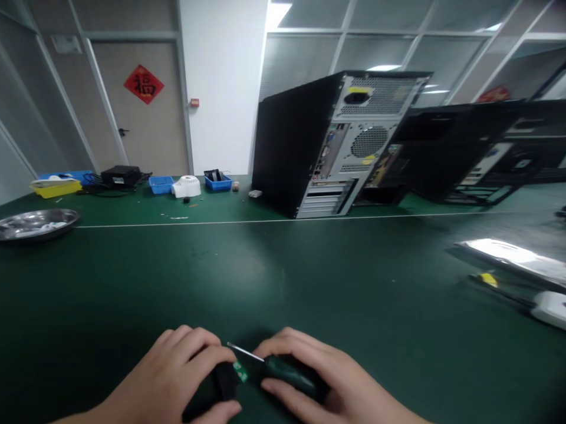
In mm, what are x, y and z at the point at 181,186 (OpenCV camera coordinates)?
(-368, -132, 624)

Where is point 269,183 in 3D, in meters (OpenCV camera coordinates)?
(-0.057, -0.160, 0.807)

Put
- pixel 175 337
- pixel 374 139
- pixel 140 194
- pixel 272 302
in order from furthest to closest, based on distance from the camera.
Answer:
1. pixel 140 194
2. pixel 374 139
3. pixel 272 302
4. pixel 175 337

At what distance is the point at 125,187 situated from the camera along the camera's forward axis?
63.7 cm

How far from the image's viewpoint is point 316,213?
62.0 centimetres

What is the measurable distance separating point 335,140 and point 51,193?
0.976 m

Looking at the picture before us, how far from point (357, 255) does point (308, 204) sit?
0.208 m

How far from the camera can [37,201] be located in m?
0.429

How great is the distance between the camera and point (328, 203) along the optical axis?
0.612 metres

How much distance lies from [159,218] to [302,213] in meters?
0.424

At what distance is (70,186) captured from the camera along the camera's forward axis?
509 mm

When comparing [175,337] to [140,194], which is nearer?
[175,337]

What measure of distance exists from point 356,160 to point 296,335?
1.624 ft

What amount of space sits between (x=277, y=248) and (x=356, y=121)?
15.26 inches

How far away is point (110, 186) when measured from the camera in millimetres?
608

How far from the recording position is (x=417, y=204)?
34.36 inches

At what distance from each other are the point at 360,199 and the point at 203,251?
61.2cm

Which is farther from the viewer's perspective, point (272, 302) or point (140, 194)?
point (140, 194)

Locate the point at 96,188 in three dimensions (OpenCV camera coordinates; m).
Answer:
(-0.756, -0.137, 0.573)

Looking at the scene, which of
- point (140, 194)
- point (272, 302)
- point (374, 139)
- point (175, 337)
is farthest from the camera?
point (140, 194)

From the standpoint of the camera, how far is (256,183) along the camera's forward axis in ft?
2.776

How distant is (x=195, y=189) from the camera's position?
0.657 metres
